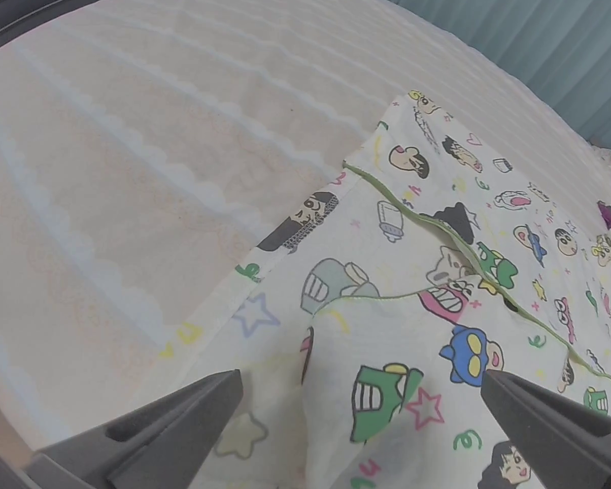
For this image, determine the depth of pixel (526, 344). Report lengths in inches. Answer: About 5.8 inches from the camera.
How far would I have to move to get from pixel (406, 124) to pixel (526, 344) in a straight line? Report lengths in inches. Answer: Straight line: 9.7 inches.
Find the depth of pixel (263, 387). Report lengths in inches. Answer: 4.3 inches or so.
